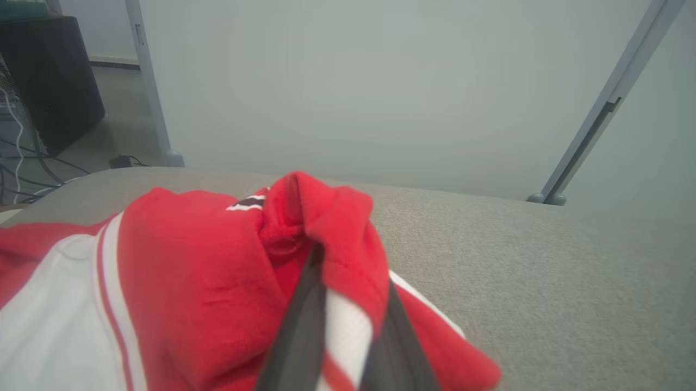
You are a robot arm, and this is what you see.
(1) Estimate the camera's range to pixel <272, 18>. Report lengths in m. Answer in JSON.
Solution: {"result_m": 0.451}
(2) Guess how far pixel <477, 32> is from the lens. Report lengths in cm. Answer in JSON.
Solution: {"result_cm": 48.4}
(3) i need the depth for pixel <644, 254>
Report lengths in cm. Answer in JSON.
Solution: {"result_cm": 30.6}
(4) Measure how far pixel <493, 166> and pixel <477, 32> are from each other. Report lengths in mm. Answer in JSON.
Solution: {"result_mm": 307}
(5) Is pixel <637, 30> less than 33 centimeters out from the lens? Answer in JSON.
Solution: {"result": false}
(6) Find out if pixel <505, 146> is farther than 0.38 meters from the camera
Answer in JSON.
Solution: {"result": true}
